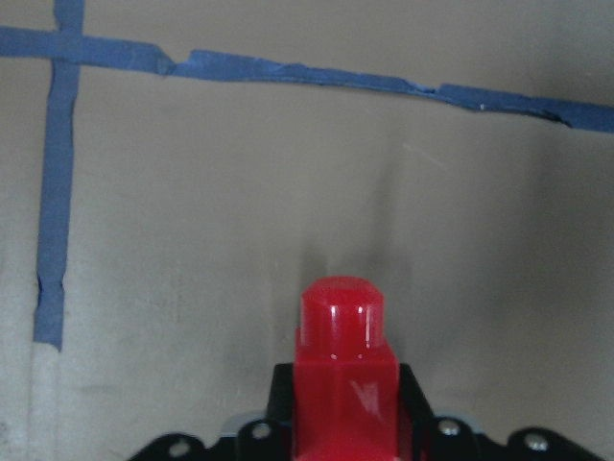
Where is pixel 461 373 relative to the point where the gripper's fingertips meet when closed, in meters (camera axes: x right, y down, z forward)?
(0.048, -0.002, 0.016)

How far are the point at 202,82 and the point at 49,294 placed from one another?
9.4cm

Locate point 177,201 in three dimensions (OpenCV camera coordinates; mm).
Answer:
(-47, -11, 161)

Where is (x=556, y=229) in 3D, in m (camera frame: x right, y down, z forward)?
(0.096, -0.001, 0.173)

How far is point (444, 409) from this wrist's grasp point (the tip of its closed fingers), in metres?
0.047

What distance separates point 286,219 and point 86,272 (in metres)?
0.074

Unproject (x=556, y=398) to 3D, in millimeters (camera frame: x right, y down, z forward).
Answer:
(100, 68, 180)

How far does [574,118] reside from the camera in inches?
6.67

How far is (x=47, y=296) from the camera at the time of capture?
161 mm

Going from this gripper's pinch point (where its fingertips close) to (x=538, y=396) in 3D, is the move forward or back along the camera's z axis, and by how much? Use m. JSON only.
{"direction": "forward", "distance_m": 0.019}

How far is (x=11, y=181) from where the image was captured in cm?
15.6

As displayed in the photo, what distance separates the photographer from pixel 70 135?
156mm

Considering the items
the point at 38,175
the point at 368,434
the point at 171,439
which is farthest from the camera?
the point at 38,175

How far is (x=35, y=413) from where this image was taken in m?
0.164

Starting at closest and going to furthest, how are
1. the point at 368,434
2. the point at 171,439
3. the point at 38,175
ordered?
the point at 171,439
the point at 368,434
the point at 38,175

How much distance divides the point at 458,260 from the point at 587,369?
0.072 meters

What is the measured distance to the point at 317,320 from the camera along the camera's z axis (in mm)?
139

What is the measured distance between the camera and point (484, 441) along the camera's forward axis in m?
0.114

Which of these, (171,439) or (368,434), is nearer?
(171,439)

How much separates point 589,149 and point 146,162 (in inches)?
6.55

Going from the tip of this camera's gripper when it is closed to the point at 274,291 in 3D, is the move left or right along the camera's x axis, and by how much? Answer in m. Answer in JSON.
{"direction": "left", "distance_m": 0.025}

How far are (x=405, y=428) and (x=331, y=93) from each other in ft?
0.373

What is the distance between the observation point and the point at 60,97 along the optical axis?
0.155 m

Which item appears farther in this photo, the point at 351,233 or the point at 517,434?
the point at 351,233

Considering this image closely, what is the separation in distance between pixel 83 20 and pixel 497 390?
0.675 ft

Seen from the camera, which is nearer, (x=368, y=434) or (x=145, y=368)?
(x=368, y=434)

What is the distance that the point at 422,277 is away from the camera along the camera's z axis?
17.1cm
